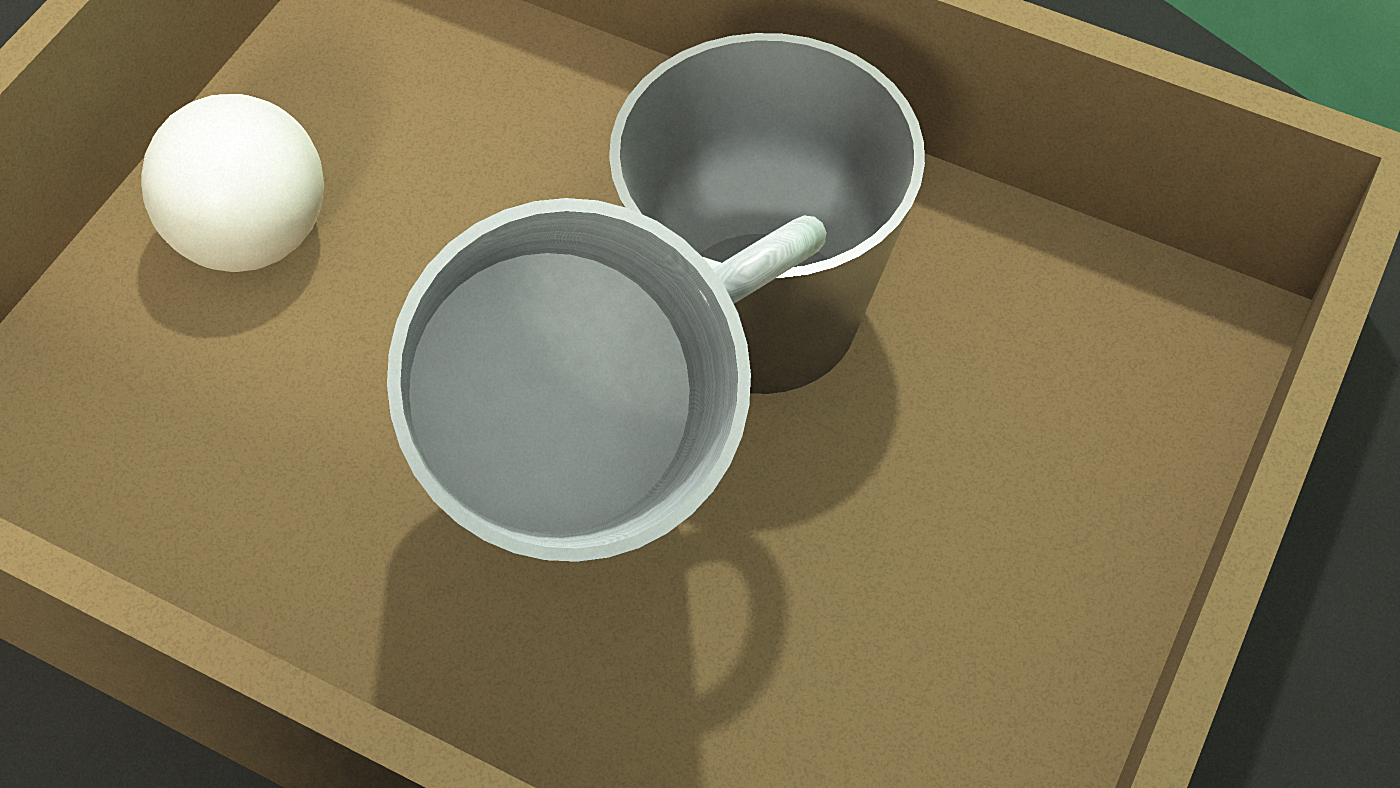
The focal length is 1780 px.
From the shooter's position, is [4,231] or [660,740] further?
[4,231]

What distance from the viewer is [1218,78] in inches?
21.06

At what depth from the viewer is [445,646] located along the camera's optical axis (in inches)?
20.36

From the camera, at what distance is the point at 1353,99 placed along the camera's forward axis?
3.508ft

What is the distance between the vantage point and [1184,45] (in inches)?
25.29

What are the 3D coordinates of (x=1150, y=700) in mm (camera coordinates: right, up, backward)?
(128, -87, -505)

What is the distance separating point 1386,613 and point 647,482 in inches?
8.73

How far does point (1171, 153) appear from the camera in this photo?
21.94 inches

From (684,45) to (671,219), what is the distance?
0.094 metres

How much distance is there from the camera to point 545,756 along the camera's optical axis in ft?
1.638

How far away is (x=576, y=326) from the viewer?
494 millimetres

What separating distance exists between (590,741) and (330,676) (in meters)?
0.078

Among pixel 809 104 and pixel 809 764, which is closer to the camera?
pixel 809 764

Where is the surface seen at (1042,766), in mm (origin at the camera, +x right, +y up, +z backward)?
(95, -104, -496)

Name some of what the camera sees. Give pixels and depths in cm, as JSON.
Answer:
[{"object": "mug", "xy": [577, 374], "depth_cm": 49.4}]

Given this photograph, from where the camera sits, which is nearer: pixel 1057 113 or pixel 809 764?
pixel 809 764

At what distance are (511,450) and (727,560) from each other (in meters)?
0.080

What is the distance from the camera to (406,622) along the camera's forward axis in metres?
0.521
